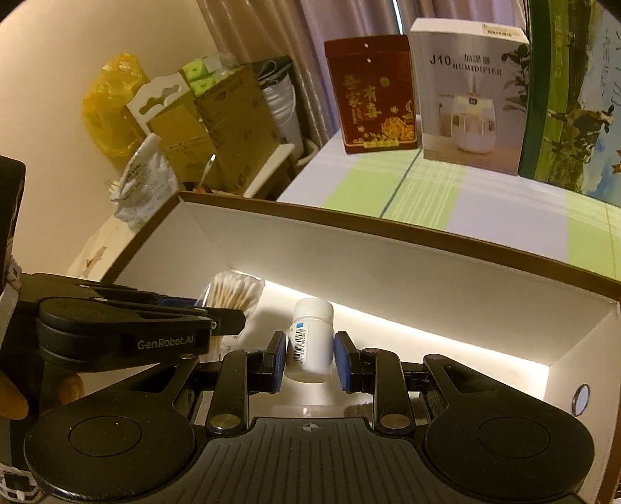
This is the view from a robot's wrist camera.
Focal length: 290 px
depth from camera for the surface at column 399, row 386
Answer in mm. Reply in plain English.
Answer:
Measured from the camera, the surface at column 399, row 386 is 72 mm away.
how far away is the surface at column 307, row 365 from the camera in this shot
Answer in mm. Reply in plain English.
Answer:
The surface at column 307, row 365 has a depth from the camera of 123 mm.
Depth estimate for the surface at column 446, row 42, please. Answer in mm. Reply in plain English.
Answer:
The depth of the surface at column 446, row 42 is 209 mm.
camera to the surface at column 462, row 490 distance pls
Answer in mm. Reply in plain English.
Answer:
The distance from the camera to the surface at column 462, row 490 is 34 mm.
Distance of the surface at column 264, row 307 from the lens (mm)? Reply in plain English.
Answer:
The photo places the surface at column 264, row 307 at a depth of 278 mm.
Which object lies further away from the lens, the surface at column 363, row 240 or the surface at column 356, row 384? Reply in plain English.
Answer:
Between the surface at column 363, row 240 and the surface at column 356, row 384, the greater distance from the camera belongs to the surface at column 363, row 240.
